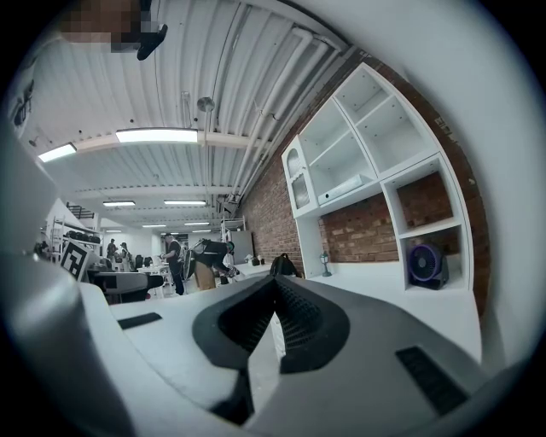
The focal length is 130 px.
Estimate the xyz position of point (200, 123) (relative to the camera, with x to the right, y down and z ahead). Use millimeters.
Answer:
(-1159, -1431, 1645)

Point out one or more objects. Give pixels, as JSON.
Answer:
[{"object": "fan", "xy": [425, 263]}]

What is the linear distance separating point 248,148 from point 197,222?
4.055 m

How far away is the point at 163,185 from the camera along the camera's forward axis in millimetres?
3152

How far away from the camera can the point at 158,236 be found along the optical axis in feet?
13.553

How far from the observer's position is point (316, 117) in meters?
0.805

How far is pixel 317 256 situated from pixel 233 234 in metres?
2.568

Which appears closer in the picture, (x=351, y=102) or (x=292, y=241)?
(x=351, y=102)

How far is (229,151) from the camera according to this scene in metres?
2.448

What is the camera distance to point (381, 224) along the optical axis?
0.729 metres

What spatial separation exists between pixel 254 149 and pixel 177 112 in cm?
137.0

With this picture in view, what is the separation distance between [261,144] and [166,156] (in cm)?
210.4

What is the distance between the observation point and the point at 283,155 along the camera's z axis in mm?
1224

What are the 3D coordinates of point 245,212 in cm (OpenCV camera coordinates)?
(-89.6, -2.8, 406.9)

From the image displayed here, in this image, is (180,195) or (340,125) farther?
(180,195)

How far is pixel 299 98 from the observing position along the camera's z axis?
46.39 inches

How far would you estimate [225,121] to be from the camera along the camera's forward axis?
5.700ft

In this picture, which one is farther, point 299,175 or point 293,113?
point 293,113
